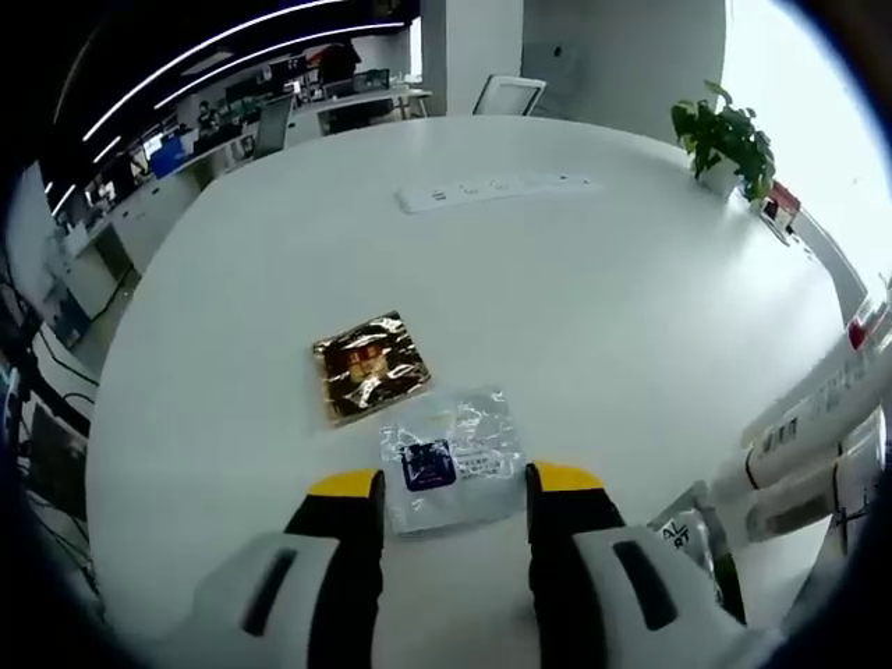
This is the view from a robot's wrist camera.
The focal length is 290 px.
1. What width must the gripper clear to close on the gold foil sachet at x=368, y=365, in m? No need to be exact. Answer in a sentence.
The width across the gold foil sachet at x=368, y=365 works out to 0.06m.
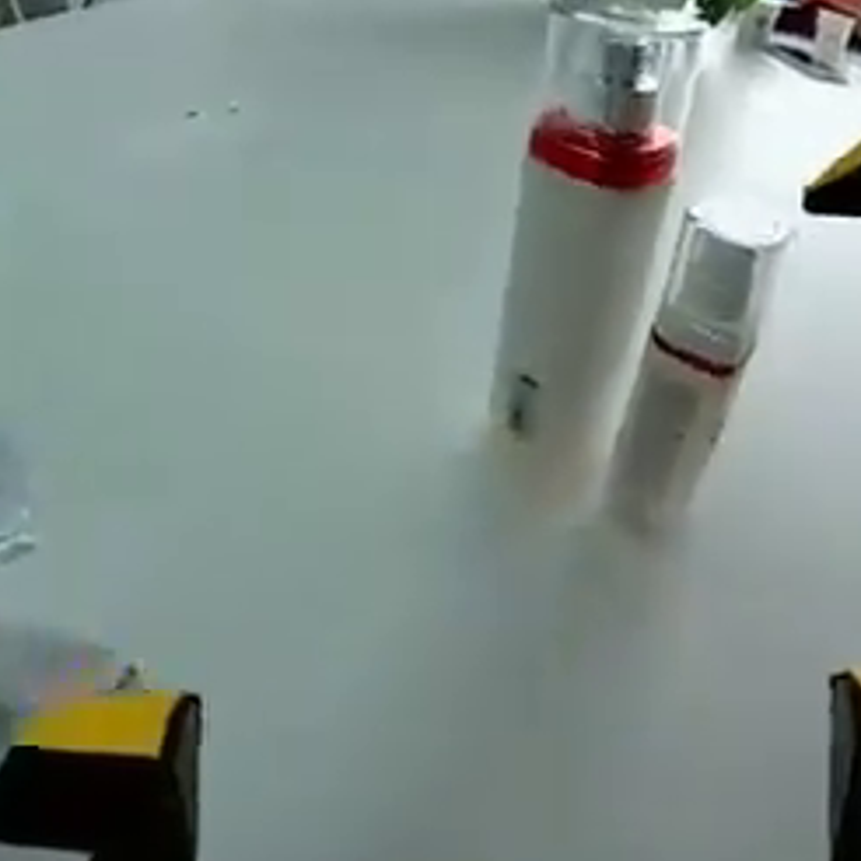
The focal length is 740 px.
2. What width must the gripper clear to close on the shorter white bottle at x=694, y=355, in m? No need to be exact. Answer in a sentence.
The width across the shorter white bottle at x=694, y=355 works out to 0.03m.
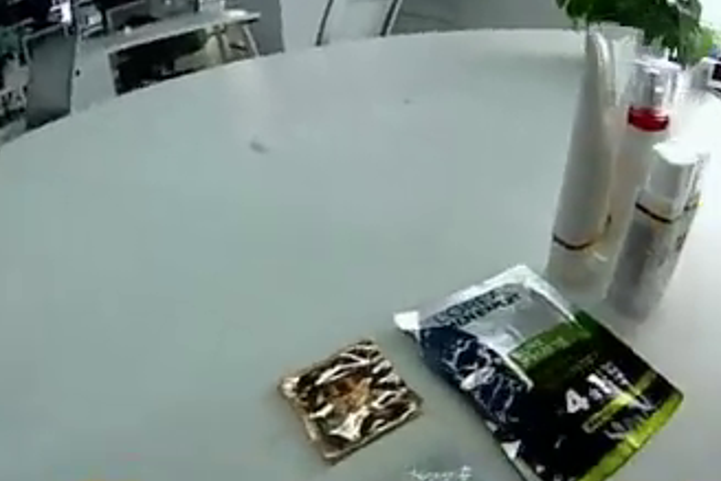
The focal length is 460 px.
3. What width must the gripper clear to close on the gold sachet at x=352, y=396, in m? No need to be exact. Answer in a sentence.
The width across the gold sachet at x=352, y=396 works out to 0.06m.
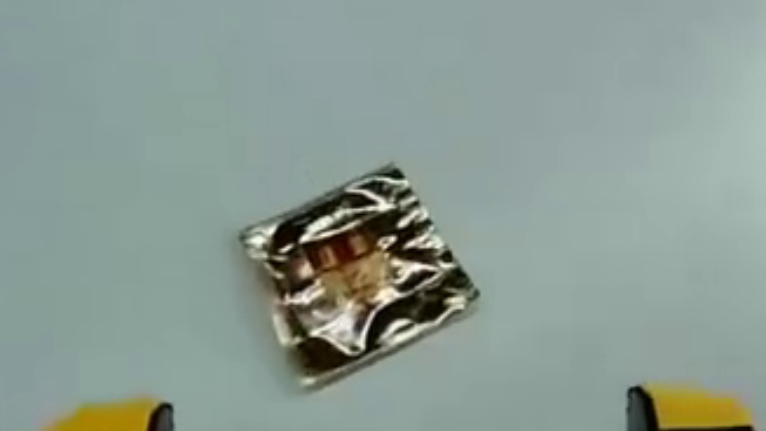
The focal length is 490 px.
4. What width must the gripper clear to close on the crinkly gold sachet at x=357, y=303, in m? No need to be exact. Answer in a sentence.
The width across the crinkly gold sachet at x=357, y=303 works out to 0.06m.
